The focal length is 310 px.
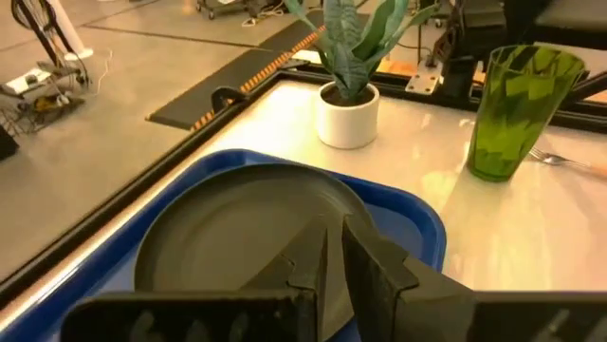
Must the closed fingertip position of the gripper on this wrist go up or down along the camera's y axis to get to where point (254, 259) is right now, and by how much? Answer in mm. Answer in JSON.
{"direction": "down", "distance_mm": 79}

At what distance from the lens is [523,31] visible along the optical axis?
79.0 cm

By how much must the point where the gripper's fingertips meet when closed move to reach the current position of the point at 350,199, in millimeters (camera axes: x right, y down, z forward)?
(44, 11, 265)

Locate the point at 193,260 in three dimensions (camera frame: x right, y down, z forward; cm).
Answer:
(-13.0, 10.0, 35.4)

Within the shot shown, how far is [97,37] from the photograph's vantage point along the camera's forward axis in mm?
4138

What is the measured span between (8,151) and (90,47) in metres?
2.278

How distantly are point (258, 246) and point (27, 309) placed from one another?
0.235 m

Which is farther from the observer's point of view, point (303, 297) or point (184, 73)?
point (184, 73)

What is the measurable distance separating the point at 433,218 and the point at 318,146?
0.746ft

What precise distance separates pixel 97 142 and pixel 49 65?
1562mm

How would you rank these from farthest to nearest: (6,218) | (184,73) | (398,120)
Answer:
(184,73) → (6,218) → (398,120)

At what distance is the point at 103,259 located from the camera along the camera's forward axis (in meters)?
0.350

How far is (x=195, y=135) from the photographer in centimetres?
53.6

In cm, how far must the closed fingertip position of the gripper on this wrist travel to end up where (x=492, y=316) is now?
7.5

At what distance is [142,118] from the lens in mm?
2471

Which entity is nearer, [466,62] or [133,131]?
[466,62]

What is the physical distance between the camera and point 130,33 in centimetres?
418.9

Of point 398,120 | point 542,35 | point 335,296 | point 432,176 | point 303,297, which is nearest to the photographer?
point 303,297

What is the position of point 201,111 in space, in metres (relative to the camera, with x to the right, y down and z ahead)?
(-0.846, -0.505, 2.479)

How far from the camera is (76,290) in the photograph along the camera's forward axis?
33.2 centimetres

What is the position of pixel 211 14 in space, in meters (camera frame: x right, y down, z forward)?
(-1.409, -2.360, 4.519)

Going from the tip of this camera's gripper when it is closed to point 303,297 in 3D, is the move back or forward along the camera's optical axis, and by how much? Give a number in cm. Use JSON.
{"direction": "back", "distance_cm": 7.2}

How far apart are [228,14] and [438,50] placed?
4826mm

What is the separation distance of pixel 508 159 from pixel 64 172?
2.466 m

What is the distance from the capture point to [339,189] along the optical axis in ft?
1.275

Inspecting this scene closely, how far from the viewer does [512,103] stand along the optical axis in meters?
0.351
